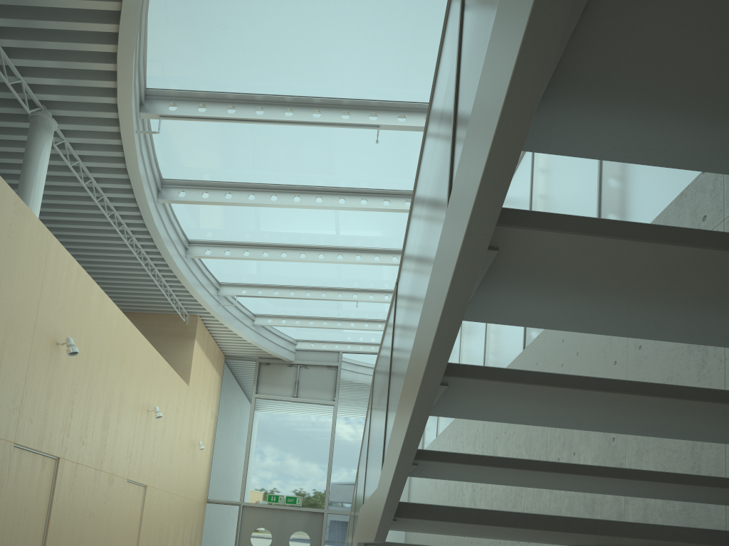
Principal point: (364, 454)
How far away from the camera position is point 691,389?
64.1 inches

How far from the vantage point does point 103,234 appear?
844cm

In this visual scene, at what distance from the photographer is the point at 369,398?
4750 millimetres

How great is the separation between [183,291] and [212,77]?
193 inches

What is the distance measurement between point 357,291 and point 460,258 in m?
10.7

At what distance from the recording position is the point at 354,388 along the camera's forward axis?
14764 millimetres

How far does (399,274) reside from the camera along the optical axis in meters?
2.84

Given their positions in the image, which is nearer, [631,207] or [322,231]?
[631,207]

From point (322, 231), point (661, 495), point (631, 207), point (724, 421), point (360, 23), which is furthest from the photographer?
point (322, 231)

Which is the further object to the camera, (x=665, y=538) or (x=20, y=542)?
(x=20, y=542)

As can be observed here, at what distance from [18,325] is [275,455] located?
915cm

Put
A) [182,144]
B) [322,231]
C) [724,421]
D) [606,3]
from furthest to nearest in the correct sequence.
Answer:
[322,231] > [182,144] > [724,421] > [606,3]

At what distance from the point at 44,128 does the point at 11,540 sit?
12.9 feet

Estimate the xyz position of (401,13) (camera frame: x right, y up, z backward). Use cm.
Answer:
(32, 385, -528)

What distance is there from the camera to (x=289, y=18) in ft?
17.5

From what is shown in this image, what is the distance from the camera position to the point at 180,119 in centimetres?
637

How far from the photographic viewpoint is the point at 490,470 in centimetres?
214

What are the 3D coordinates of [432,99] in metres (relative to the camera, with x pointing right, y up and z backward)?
(0.23, 1.21, -2.06)

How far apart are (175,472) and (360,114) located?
23.1ft

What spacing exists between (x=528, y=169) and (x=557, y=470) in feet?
18.6

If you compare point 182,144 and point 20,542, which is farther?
point 182,144

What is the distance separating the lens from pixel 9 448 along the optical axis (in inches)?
214

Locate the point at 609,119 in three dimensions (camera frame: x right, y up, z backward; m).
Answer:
(0.43, 0.59, -1.06)
